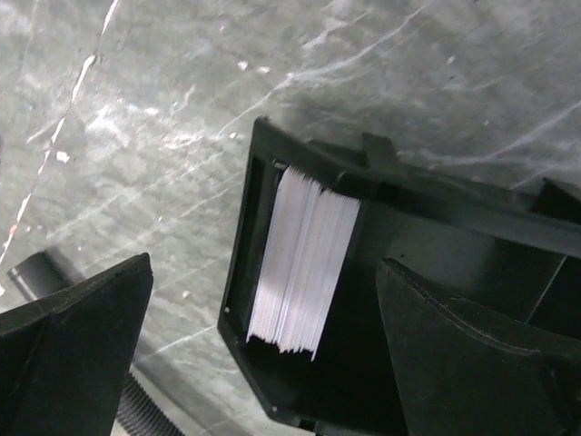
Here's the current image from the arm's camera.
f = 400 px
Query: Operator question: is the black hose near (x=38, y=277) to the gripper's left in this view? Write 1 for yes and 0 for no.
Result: 1
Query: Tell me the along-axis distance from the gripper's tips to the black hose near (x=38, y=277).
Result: 47 millimeters
